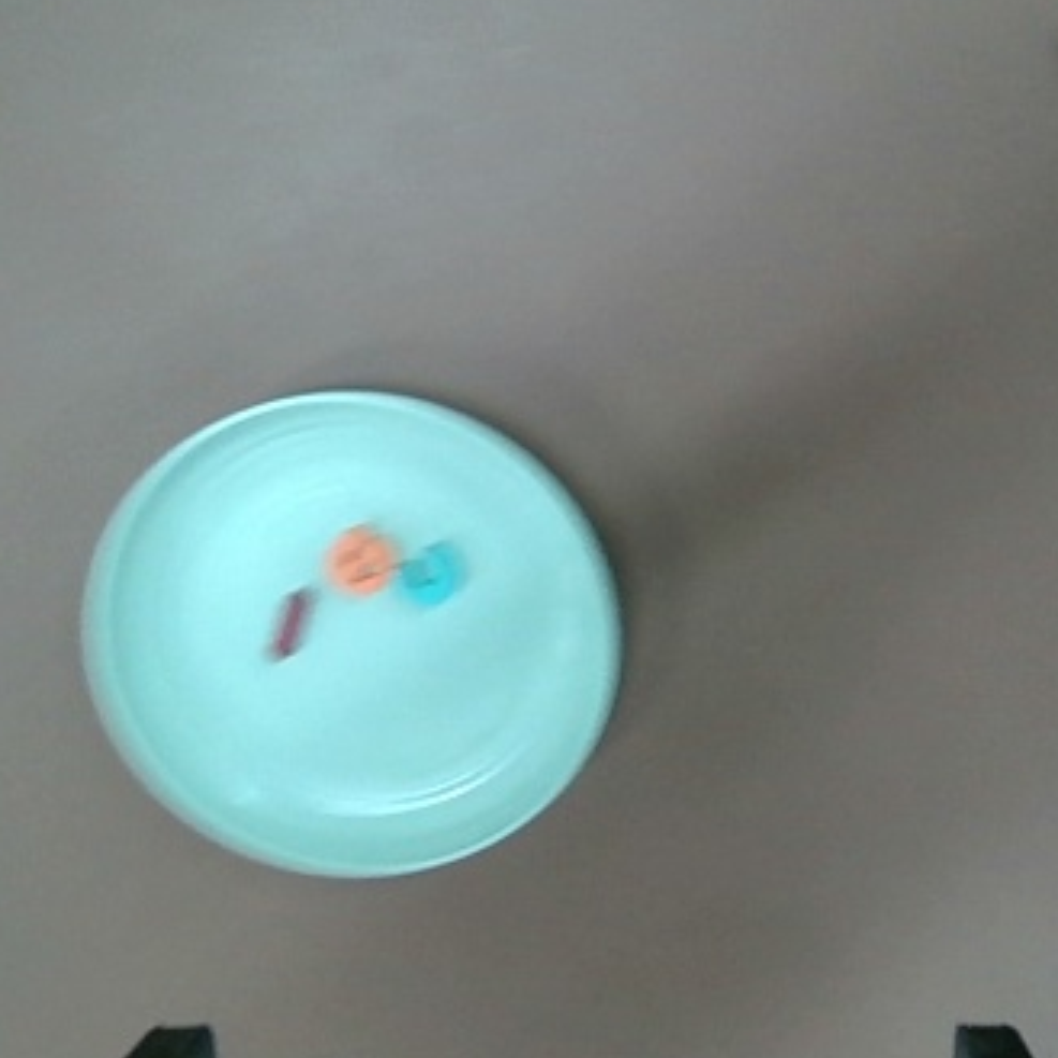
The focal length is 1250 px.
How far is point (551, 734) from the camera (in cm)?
50.4
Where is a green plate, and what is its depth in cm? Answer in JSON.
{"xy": [348, 622], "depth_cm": 49.2}
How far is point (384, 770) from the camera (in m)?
0.510
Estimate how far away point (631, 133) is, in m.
0.457
